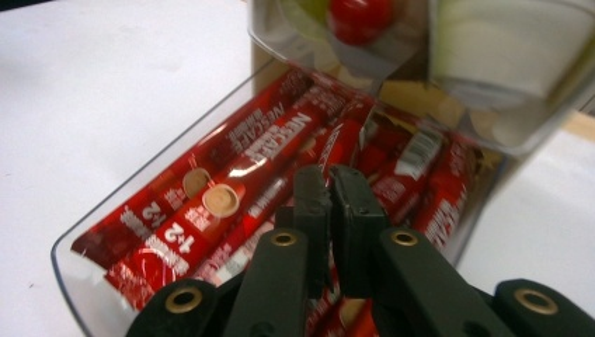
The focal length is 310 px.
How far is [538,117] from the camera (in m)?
0.10

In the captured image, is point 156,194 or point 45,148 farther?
point 45,148

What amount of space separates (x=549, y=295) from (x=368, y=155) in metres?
0.10

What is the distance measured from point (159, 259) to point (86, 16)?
0.38m

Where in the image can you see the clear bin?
[73,254]

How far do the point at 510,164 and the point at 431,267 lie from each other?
6.9 cm

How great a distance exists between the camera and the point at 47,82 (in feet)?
0.89

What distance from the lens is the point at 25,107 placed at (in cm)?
24.6

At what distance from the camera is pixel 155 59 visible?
1.014 feet

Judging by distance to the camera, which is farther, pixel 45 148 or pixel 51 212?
pixel 45 148

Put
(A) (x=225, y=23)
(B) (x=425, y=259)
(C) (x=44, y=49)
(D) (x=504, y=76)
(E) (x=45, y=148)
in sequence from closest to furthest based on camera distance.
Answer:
(B) (x=425, y=259) < (D) (x=504, y=76) < (E) (x=45, y=148) < (C) (x=44, y=49) < (A) (x=225, y=23)

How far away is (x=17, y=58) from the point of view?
0.29m

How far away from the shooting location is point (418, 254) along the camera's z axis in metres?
0.07

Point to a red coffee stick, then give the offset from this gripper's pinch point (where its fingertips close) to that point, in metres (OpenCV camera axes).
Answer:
(345, 138), offset (0.012, -0.019, 0.018)

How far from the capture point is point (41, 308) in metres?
0.15

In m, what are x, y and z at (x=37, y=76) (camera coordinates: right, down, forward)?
(-0.235, -0.083, 0.274)

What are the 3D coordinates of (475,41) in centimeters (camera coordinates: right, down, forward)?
(5.3, -3.8, 9.0)

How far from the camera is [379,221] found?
0.08m

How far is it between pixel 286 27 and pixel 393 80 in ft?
0.17
